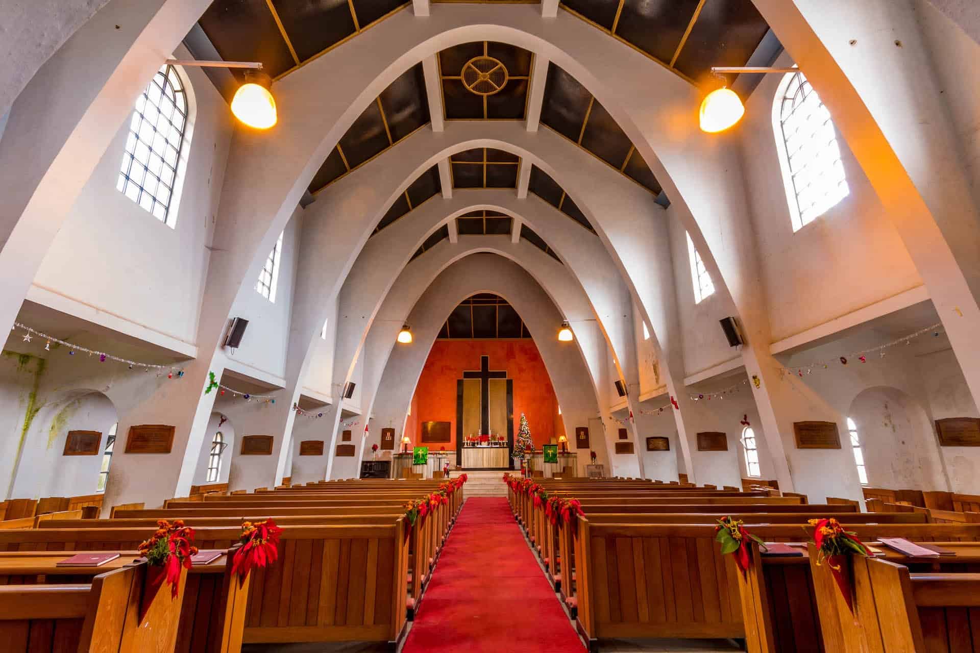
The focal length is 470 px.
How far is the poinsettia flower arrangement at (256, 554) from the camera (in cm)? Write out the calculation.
Opposite edges: (262, 520), (243, 582)
Real size ≈ 33.3 cm
Size in pixels = √((262 − 243)² + (582 − 520)²) = 65 px
Depth = focal length × real size ÷ size in pixels = 470 × 33.3 ÷ 65 = 240.8 cm
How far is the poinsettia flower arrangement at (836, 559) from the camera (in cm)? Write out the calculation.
Opposite edges: (811, 519), (851, 612)
Real size ≈ 41.5 cm
Size in pixels = √((851 − 811)² + (612 − 519)²) = 101 px
Depth = focal length × real size ÷ size in pixels = 470 × 41.5 ÷ 101 = 193.1 cm
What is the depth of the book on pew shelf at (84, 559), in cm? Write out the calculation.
Opposite edges: (59, 561), (115, 559)
Real size ≈ 28.1 cm
Size in pixels = √((115 − 59)² + (561 − 559)²) = 56 px
Depth = focal length × real size ÷ size in pixels = 470 × 28.1 ÷ 56 = 235.8 cm
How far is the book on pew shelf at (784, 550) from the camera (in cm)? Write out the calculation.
Opposite edges: (760, 549), (802, 550)
Real size ≈ 22.8 cm
Size in pixels = √((802 − 760)² + (550 − 549)²) = 42 px
Depth = focal length × real size ÷ size in pixels = 470 × 22.8 ÷ 42 = 255.1 cm
